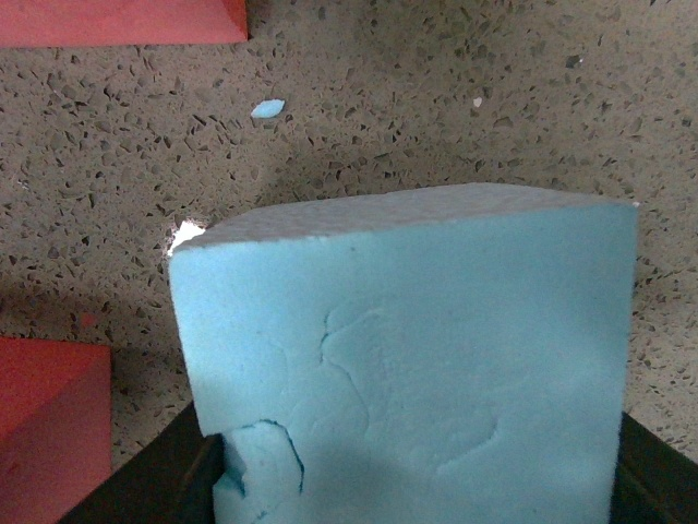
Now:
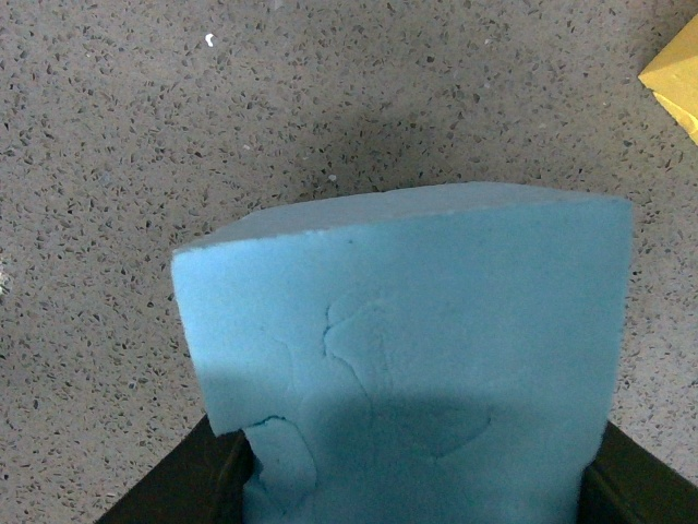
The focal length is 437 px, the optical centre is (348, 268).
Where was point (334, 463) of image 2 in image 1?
moved
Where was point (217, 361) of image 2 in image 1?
moved
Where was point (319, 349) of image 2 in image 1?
moved
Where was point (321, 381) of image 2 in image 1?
moved
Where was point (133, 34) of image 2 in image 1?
[658, 192]
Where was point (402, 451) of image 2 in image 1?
moved
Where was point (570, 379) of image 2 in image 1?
moved
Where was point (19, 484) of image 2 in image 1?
out of view
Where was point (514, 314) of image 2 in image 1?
moved
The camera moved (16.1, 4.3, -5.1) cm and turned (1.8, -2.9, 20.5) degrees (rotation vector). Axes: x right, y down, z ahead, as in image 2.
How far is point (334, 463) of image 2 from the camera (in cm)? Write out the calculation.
Match in image 1: it moved, so can't triangulate
Depth ~ 6.5 cm
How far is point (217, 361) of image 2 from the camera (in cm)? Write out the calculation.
Match in image 1: it moved, so can't triangulate
Depth ~ 6.4 cm
